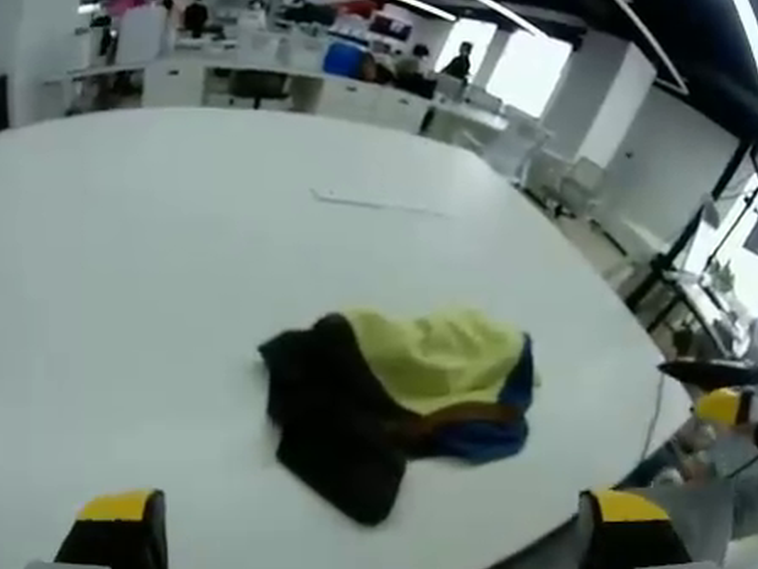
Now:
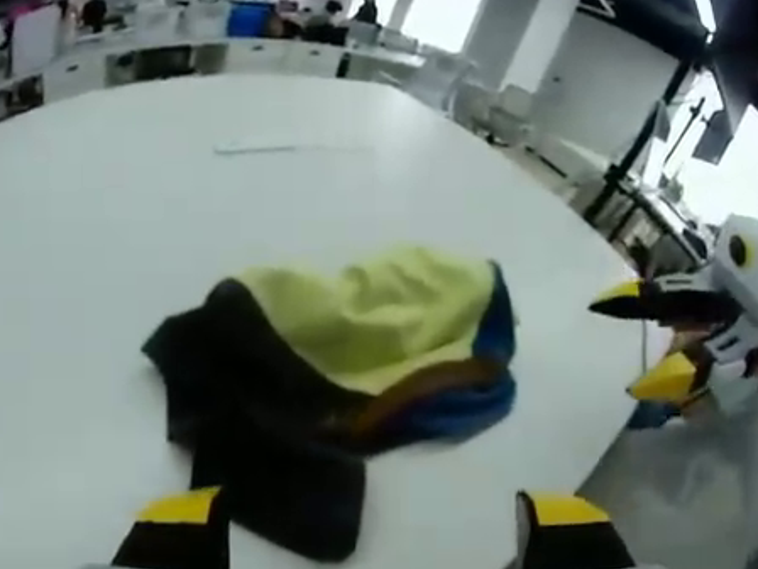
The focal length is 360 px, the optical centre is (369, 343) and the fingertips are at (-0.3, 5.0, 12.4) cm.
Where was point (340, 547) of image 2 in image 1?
[376, 517]
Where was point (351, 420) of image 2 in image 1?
[403, 430]
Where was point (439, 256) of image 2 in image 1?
[485, 321]
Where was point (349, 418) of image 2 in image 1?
[402, 428]
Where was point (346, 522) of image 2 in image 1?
[386, 498]
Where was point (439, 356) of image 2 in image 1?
[472, 397]
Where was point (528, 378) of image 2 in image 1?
[540, 428]
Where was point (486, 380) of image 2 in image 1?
[505, 422]
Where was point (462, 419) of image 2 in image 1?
[483, 447]
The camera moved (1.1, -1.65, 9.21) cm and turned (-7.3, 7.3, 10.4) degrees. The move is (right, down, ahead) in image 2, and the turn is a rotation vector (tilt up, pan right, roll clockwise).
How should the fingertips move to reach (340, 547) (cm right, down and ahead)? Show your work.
Match in image 1: (376, 517)
Lens distortion: too large to triangulate
Depth by eye ≈ 18.1 cm
Right of the camera ≈ -1.6 cm
Down from the camera ≈ 11.7 cm
From the fingertips = (right, down, depth) - fingertips = (-1.6, 11.7, 18.1) - (-0.3, 5.0, 12.4) = (-1.3, 6.7, 5.7) cm
Between the fingers? no
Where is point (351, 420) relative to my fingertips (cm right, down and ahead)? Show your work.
Match in image 1: (403, 430)
Lens distortion: small
With the camera's turn undone = (403, 430) rotated by (7.3, -7.3, -10.4) degrees = (368, 379)
Parallax in y = 379 - 420 = -41 px
Pixels from centre = 379 - 343 = 36 px
Depth = (focal length · move down - pixels from centre · move ahead) / parallax = (360 · (-1.65) - 36 · 9.21) / (-41) = (-594 - 331.56) / (-41) = -925.56 / (-41) = 22.6 cm
Right of the camera ≈ -1.2 cm
Down from the camera ≈ 5.0 cm
From the fingertips = (right, down, depth) - fingertips = (-1.2, 5.0, 22.6) - (-0.3, 5.0, 12.4) = (-0.9, 0.0, 10.2) cm
Between the fingers? no
